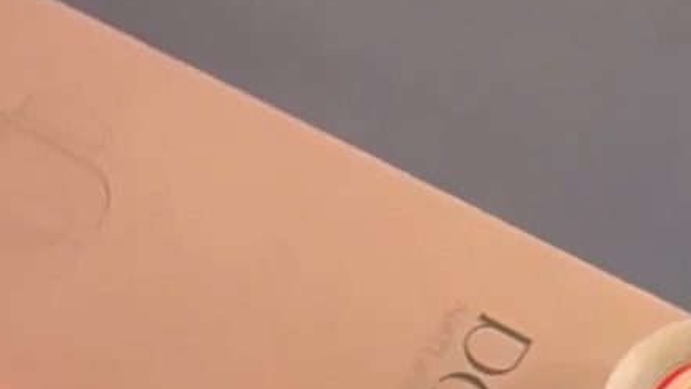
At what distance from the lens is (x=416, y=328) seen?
1.586 ft

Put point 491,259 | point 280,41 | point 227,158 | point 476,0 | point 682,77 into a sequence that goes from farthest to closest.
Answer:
1. point 280,41
2. point 476,0
3. point 682,77
4. point 227,158
5. point 491,259

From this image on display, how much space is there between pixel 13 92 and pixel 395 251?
244mm

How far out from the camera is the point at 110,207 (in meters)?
0.550

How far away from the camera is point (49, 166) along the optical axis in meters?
0.556

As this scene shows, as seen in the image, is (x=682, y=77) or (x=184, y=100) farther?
(x=682, y=77)

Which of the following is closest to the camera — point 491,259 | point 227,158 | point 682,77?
point 491,259

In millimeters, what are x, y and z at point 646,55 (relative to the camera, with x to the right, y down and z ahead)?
(233, -107, 764)

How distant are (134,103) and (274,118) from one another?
0.268ft

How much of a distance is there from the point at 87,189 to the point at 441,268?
0.196 m

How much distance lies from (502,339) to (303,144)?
6.39 inches

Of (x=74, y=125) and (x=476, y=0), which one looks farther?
(x=476, y=0)

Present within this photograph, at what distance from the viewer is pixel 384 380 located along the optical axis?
1.554 feet

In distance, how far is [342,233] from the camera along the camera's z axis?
52.7cm

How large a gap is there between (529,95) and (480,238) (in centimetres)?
31.9

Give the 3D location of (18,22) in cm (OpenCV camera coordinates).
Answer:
(-19.2, -10.0, 63.3)

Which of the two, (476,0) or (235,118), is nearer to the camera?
(235,118)

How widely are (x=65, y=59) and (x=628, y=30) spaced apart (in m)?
0.406

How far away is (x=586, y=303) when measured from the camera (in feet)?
1.553

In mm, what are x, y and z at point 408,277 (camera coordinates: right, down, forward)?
(32, 42, 502)

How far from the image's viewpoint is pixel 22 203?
21.68 inches

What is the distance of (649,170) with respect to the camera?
820 mm

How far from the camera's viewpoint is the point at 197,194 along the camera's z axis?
0.555 metres
